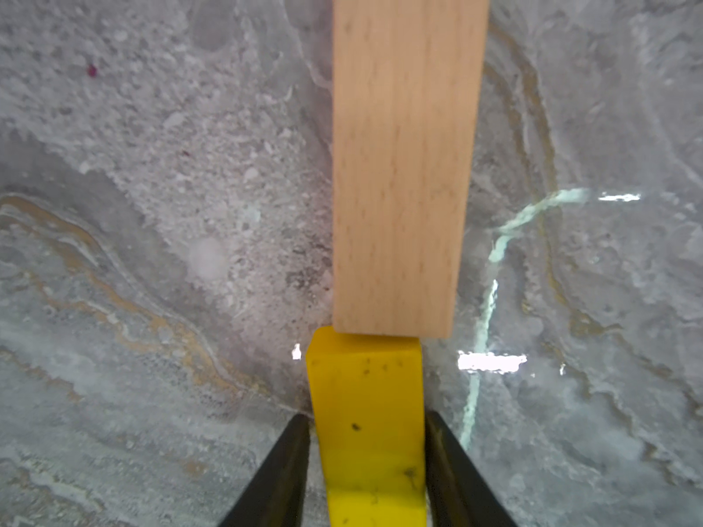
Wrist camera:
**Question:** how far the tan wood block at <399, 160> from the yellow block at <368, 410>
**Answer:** About 6.0 cm, straight-line.

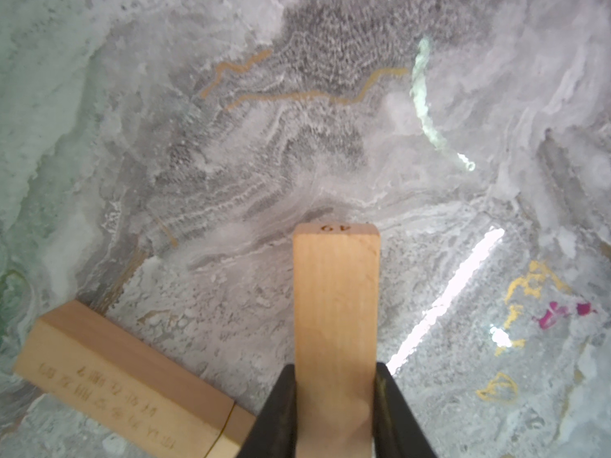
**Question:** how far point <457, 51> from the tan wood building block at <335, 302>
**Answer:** About 8.6 cm, straight-line.

